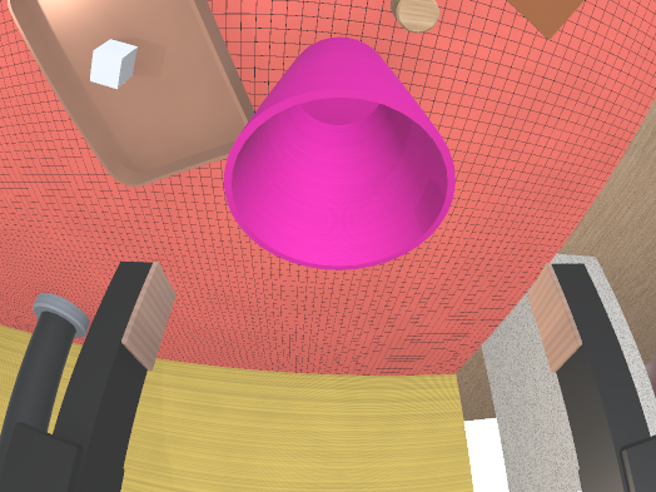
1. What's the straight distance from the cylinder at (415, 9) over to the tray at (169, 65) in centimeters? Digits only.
14.5
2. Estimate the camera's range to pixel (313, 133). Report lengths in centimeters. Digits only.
21.1
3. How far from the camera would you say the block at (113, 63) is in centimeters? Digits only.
16.5
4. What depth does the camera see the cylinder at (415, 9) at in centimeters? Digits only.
14.7
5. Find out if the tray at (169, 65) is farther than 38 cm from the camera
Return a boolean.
false
